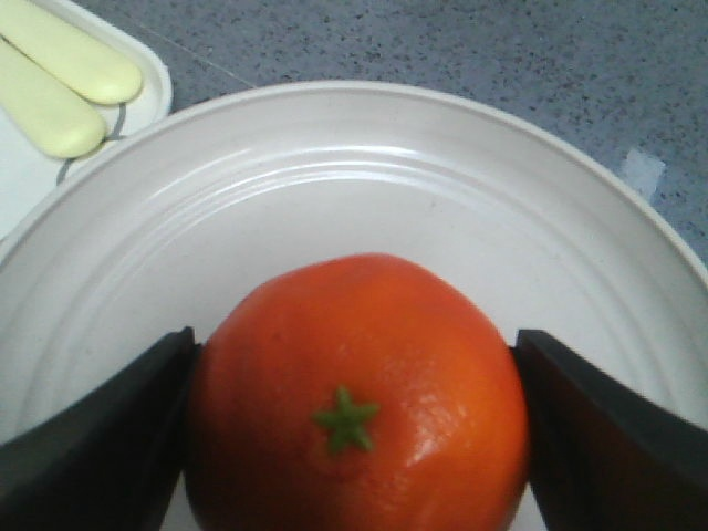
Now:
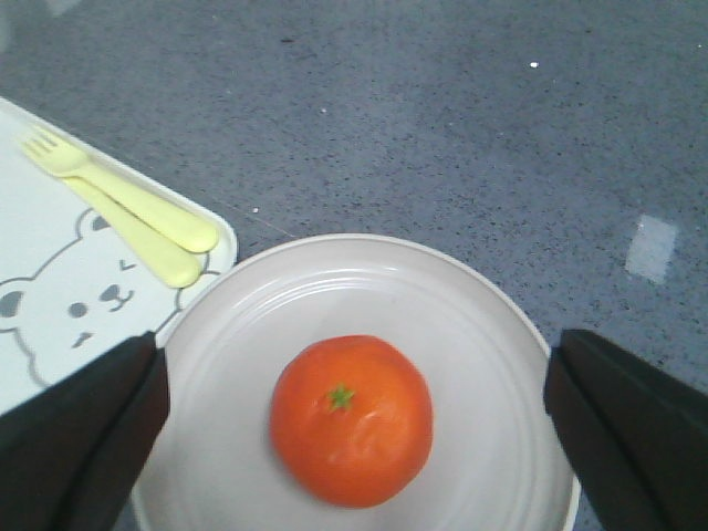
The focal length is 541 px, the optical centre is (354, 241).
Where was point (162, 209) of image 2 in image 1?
[49, 30]
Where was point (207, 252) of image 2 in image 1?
[122, 106]
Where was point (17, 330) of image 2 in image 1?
out of view
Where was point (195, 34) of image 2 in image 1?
out of view
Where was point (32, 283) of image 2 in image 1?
out of view
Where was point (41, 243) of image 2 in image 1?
out of view
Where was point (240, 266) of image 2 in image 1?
[173, 121]
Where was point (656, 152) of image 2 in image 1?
out of view
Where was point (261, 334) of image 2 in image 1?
[208, 245]
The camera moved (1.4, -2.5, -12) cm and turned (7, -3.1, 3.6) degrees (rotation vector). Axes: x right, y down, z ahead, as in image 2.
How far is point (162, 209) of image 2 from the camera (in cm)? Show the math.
Same point in image 1: (49, 30)
Lens distortion: small
Without the rotation = (49, 30) rotated by (-7, 3.1, -3.6) degrees = (87, 125)
Parallax in y = 125 − 209 = -84 px
Pixels from centre = 125 − 241 = -116 px
Depth = (focal length × move down − pixels from centre × move ahead) ÷ parallax = (541 × (-2.5) − (-116) × (-12)) ÷ (-84) = (-1352.5 − 1392) ÷ (-84) = -2744.5 ÷ (-84) = 32.7 cm
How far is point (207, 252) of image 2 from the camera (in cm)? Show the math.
Same point in image 1: (122, 106)
Lens distortion: small
Without the rotation = (122, 106) rotated by (-7, 3.1, -3.6) degrees = (155, 190)
Parallax in y = 190 − 252 = -62 px
Pixels from centre = 190 − 241 = -51 px
Depth = (focal length × move down − pixels from centre × move ahead) ÷ parallax = (541 × (-2.5) − (-51) × (-12)) ÷ (-62) = (-1352.5 − 612) ÷ (-62) = -1964.5 ÷ (-62) = 31.7 cm
